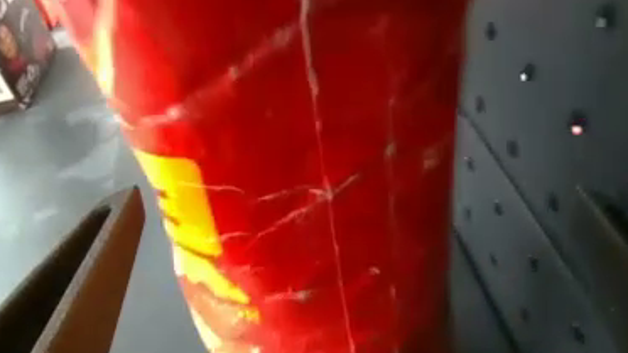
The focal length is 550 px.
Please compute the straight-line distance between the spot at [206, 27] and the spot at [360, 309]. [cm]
5.5 centimetres
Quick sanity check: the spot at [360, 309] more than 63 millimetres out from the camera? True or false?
True
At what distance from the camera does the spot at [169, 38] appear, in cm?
7.0 centimetres
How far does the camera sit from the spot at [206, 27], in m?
0.068 metres
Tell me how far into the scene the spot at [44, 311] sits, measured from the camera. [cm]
9.0 centimetres
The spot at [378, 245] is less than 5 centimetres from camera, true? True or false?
False
